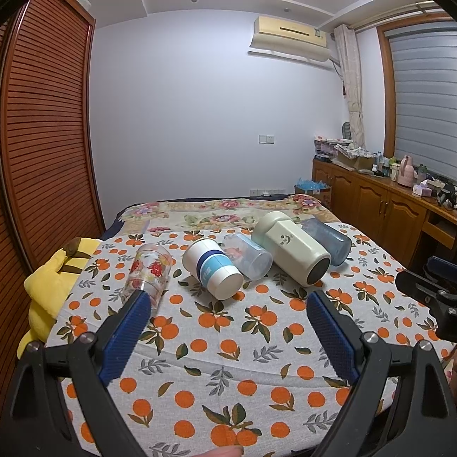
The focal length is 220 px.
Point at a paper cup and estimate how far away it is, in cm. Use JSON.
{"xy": [205, 261], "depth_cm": 31.6}
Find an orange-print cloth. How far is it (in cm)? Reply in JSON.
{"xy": [238, 370], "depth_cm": 21.0}
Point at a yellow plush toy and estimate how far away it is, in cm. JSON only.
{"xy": [48, 286], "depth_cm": 39.0}
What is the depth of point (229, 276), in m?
0.294
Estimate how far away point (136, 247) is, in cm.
45.1
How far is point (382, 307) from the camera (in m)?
0.279
